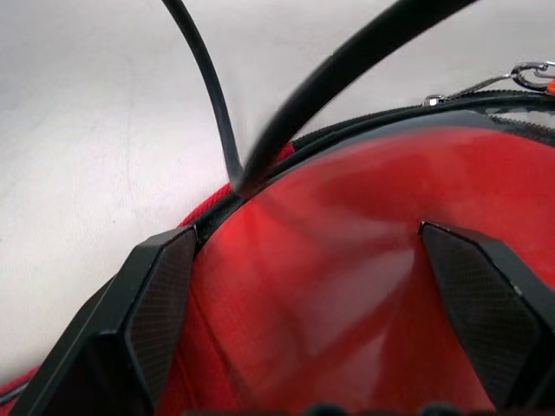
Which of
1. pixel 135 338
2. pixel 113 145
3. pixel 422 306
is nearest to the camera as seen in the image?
pixel 135 338

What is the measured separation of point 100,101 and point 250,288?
0.330 ft

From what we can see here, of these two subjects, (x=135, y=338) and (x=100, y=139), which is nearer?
(x=135, y=338)

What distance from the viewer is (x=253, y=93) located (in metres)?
0.137

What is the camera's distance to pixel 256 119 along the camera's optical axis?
0.431 ft

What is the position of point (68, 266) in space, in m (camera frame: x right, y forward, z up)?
(-0.065, 0.107, -0.019)

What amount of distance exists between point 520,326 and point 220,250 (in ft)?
0.231

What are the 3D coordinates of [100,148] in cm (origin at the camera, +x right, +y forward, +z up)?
(-6.5, 12.7, 2.2)

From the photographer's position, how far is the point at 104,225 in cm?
11.4

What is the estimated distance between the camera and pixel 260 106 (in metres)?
0.134

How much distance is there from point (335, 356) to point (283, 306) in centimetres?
1.8

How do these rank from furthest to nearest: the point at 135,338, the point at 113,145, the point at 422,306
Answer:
the point at 113,145 > the point at 422,306 > the point at 135,338

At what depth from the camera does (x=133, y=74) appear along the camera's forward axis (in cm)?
14.2

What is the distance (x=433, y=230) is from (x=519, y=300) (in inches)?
1.26

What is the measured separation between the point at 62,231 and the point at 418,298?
0.113 m

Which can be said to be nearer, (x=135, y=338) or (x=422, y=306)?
(x=135, y=338)

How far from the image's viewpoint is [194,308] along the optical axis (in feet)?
0.298

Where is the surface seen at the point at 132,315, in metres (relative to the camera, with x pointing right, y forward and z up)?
(-0.025, 0.061, -0.020)

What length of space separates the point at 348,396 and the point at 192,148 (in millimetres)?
94

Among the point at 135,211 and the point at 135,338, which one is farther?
the point at 135,211

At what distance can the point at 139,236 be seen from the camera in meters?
0.113

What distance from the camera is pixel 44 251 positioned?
10.9cm

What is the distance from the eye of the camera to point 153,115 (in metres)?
0.133
